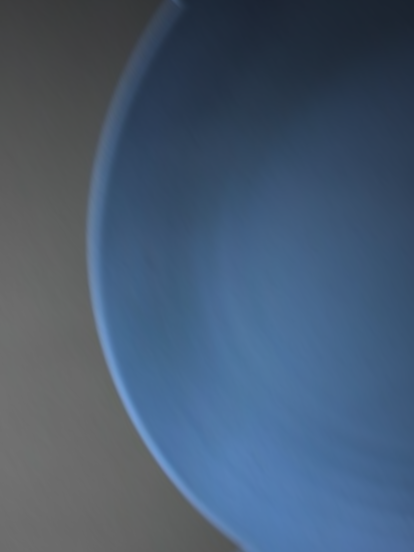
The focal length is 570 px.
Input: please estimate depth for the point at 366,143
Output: 178 millimeters
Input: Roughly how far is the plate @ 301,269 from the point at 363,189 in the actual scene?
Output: 33 millimeters
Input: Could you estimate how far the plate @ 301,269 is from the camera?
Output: 189 millimeters
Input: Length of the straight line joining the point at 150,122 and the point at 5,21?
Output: 62 millimeters
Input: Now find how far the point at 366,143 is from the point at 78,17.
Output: 100 millimeters
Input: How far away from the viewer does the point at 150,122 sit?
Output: 169 millimeters
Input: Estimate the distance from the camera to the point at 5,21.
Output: 183 millimeters
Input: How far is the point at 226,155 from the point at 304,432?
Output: 95 millimeters
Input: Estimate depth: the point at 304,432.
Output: 194 millimeters
